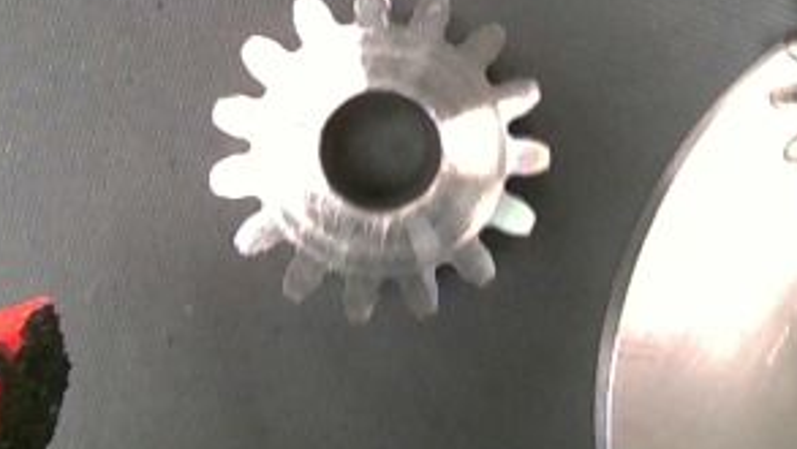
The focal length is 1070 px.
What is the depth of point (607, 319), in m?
0.157
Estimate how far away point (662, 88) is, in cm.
15.7
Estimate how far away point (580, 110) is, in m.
0.157
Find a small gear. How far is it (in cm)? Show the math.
Pixel: (365, 235)
Edge pixels: (233, 96), (522, 201)
Apparent size = √((522 − 233)² + (201 − 96)²) = 307 px
Physical size ≈ 3.8 cm
Depth = focal length × physical size ÷ apparent size = 1070 × 3.8 ÷ 307 = 13.2 cm
